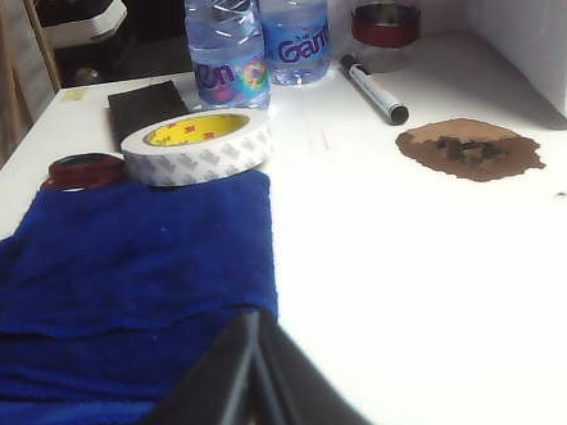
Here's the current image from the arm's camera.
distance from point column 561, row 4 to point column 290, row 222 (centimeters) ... 25.3
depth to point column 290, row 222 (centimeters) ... 39.7
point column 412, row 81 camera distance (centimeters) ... 54.9
